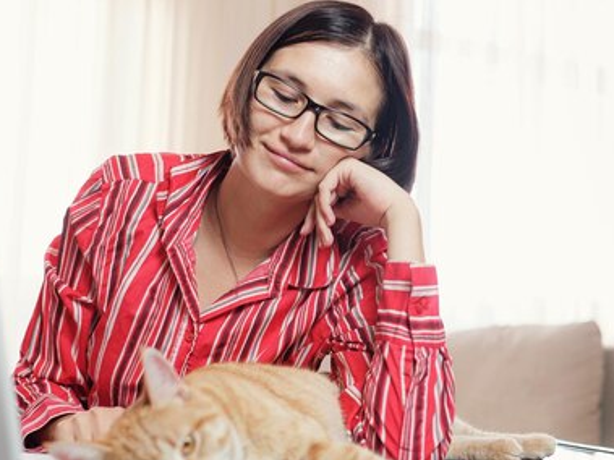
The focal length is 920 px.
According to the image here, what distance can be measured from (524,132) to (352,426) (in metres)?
2.98

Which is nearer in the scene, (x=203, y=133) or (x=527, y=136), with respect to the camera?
(x=203, y=133)

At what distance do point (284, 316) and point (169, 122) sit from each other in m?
2.03

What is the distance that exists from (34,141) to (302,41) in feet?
6.37

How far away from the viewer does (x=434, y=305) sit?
3.60ft

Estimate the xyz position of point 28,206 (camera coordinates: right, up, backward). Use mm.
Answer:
(-903, 76, -2965)

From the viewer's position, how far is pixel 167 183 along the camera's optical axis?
4.48 feet

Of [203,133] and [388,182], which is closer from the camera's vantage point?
[388,182]

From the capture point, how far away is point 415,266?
111cm

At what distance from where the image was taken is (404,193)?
120 centimetres

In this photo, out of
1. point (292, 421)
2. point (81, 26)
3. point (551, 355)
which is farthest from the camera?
point (81, 26)

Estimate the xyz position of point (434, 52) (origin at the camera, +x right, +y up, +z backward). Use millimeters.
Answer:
(514, 711, -3700)

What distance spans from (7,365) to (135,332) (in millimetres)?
605

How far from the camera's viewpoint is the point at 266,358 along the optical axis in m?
1.25

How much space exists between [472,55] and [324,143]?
2720 mm

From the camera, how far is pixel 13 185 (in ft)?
9.63

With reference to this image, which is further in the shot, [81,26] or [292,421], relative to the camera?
[81,26]

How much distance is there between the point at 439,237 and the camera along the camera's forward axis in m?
3.64

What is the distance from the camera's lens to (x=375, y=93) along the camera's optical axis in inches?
49.7

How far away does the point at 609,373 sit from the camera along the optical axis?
8.16 feet

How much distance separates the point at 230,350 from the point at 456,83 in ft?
8.89

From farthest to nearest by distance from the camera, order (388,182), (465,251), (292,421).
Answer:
(465,251), (388,182), (292,421)

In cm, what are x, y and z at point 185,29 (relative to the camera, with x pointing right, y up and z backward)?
(-43, 70, -324)
